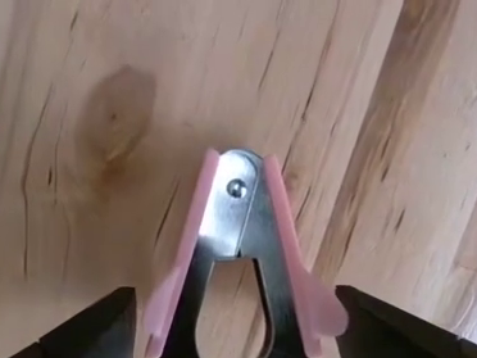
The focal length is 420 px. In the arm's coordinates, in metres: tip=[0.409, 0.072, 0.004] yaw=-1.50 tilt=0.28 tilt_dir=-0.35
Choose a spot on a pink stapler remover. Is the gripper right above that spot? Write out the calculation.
Pink stapler remover: at (240, 222)
Spot straight below the gripper: (231, 293)
Error right in the picture ≈ -0.001 m
Error up in the picture ≈ 0.021 m
Picture right, in the arm's axes = (cos(yaw), sin(yaw)) = (cos(-1.50), sin(-1.50)) = (0.071, -0.997)
Picture up, in the arm's axes = (-sin(yaw), cos(yaw)) = (0.997, 0.071)
Move = error right * picture right + error up * picture up = -0.001 * (0.071, -0.997) + 0.021 * (0.997, 0.071) = (0.021, 0.002) m
Goal = tip + move = (0.409, 0.072) + (0.021, 0.002) = (0.430, 0.074) m
Length of the move = sqrt(0.021^2 + 0.002^2) = 0.021 m
Lined up (within 0.02 m)? 0.021 >= 0.02, so no
